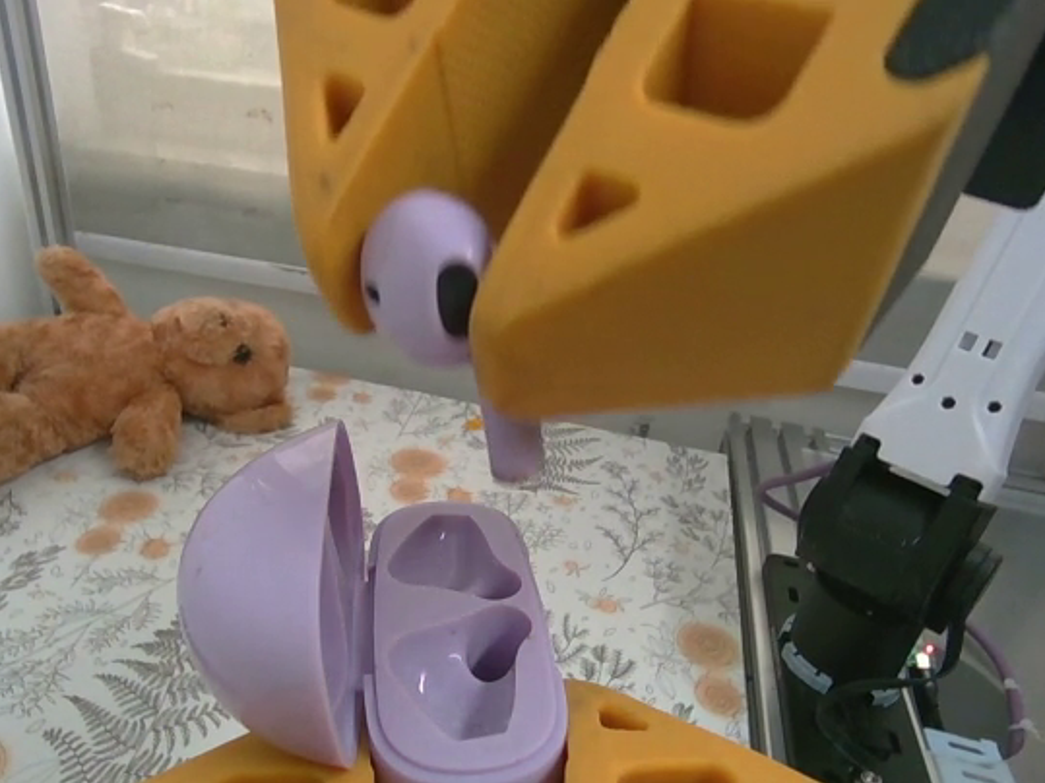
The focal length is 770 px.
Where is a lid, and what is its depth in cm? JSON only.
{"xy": [270, 580], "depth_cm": 7.1}
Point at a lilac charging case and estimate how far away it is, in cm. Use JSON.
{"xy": [415, 640], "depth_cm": 8.6}
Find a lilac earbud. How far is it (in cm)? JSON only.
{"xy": [429, 243], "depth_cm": 6.3}
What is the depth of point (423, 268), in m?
0.063
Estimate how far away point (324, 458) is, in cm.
8.5
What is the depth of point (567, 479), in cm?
62.5
